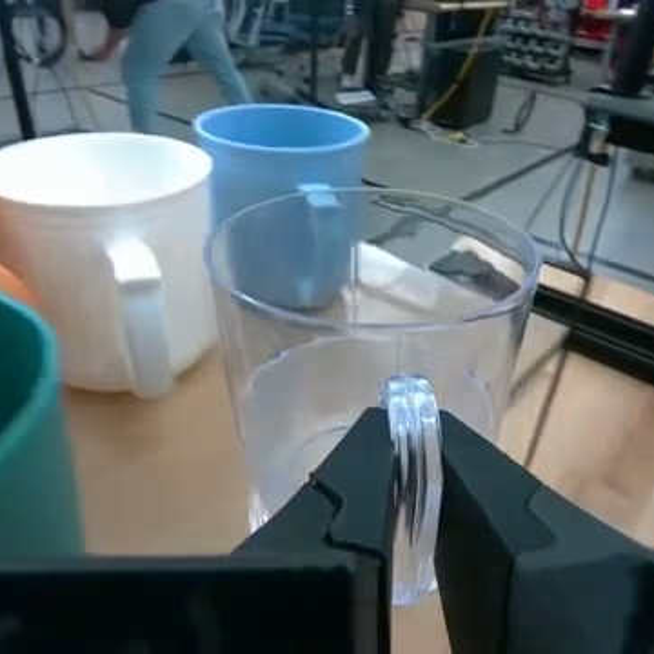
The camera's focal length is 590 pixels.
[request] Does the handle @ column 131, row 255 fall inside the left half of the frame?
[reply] yes
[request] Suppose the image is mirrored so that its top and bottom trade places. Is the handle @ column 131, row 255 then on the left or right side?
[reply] left
